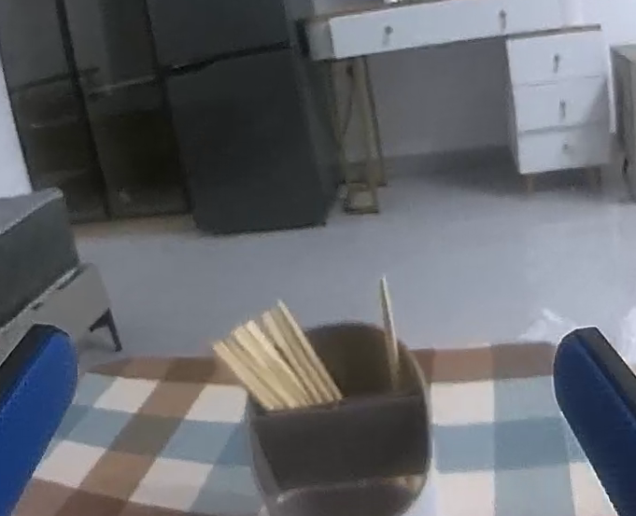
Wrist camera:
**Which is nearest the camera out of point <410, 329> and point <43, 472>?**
point <43, 472>

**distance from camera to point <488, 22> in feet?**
~5.4 feet

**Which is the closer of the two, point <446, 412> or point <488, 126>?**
point <446, 412>

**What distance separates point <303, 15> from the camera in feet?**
~6.3 feet

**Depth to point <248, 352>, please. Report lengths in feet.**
~1.2 feet

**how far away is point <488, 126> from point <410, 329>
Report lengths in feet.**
~4.2 feet

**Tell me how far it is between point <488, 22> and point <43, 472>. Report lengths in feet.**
~5.6 feet

